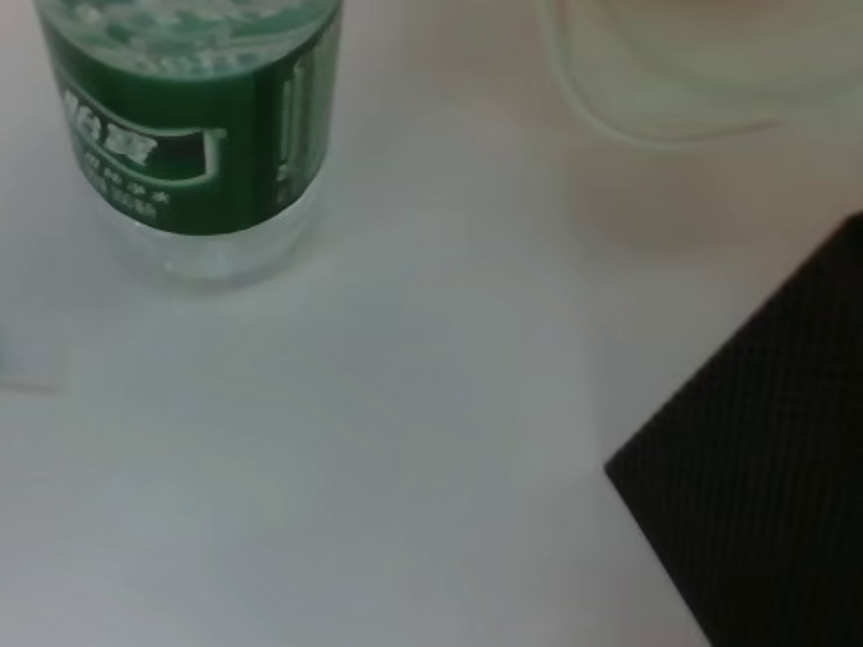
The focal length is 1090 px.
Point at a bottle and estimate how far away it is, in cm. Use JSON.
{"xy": [196, 95], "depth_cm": 19.8}
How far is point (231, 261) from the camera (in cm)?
25.7
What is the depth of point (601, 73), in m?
0.294
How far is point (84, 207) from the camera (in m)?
0.275
